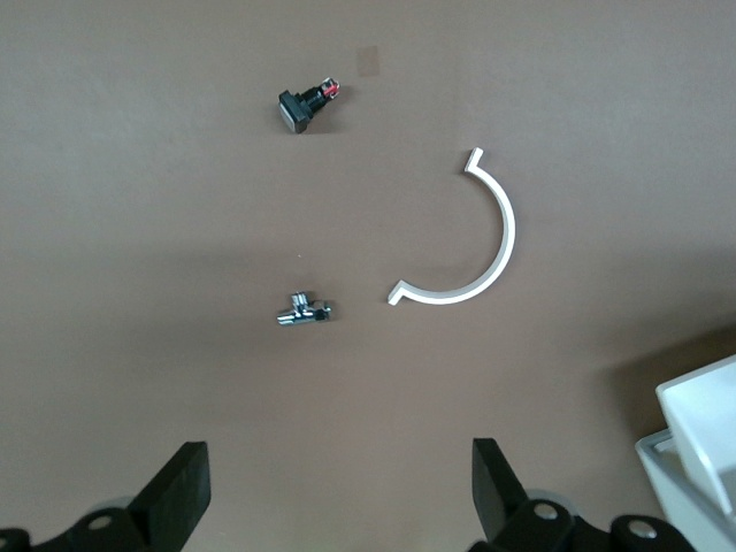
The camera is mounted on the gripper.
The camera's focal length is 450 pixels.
The point at (384, 52): more than 20 cm from the lens or not?
Yes
Distance from camera to the point at (182, 166): does it exceed 96 cm?
No
Work out how far the point at (282, 424) is from the camera's viewpoint. In centimetres, please. Round it. Reply in plain English.
Approximately 57 cm.
Check: the point at (358, 142) nearer than 30 cm to camera?
No
Quick check: how far is the point at (307, 483) from the point at (182, 166)? In centimetres, please. Round it. Reply in plain English.
They're about 43 cm apart.
How far do you reckon the point at (384, 52) is from the point at (87, 251)? In centimetres, please. Round it. Reply in plain English.
Just about 42 cm.
From where this photo was taken, how far away is the point at (145, 339)? In centimetres, please. Round it. Reply in plain English.
Its depth is about 56 cm.
Looking at this photo, what's the depth of the point at (307, 483)? In centimetres, please. Round it. Reply in plain English.
Approximately 59 cm.
